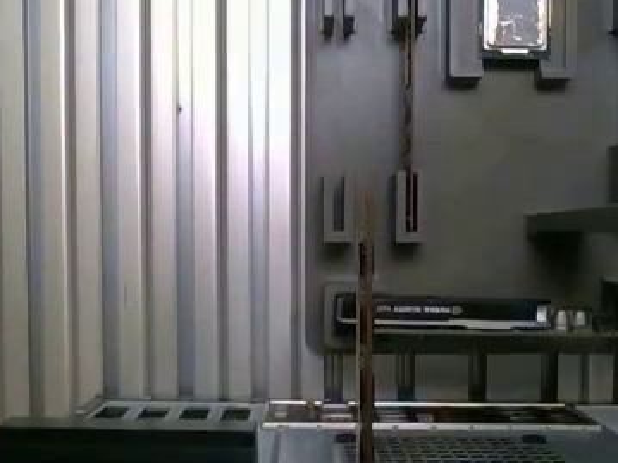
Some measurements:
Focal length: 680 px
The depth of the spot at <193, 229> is 14.2 inches.
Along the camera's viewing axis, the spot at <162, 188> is 14.2 inches out.
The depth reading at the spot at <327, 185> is 13.5 inches.
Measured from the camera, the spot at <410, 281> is 14.0 inches away.
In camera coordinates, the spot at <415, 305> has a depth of 11.2 inches.
